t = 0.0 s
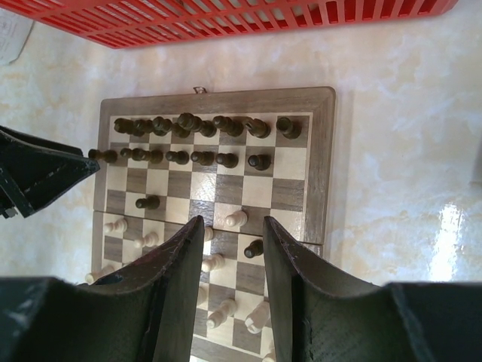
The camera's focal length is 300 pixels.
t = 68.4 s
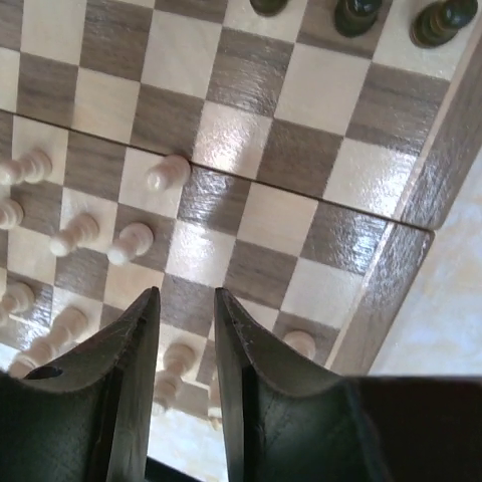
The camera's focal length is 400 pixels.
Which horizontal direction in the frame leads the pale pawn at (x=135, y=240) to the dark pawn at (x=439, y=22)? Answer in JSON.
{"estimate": "right"}
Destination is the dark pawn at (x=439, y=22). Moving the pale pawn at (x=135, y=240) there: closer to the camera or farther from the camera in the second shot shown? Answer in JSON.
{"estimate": "closer"}
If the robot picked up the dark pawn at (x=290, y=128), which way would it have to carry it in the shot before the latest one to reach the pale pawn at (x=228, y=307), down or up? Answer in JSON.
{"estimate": "down"}
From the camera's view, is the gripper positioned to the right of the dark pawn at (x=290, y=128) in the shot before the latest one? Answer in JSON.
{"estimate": false}
